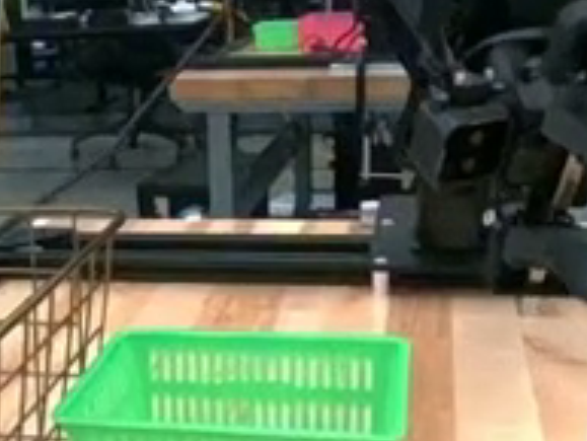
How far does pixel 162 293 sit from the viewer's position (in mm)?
752

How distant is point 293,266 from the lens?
0.776 meters

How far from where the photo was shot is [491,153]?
599mm

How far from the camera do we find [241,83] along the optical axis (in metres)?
2.114

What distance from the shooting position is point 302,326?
68.1 cm

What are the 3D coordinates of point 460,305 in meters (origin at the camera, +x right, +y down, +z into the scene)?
(0.116, 0.062, 0.716)

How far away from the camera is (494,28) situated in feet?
2.178

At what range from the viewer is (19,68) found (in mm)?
4502

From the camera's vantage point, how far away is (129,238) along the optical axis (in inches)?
33.90

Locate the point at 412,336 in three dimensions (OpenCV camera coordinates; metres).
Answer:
(0.076, 0.077, 0.659)

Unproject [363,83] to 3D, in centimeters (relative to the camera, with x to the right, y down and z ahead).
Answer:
(13.2, -26.7, 204.8)

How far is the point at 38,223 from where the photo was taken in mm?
893
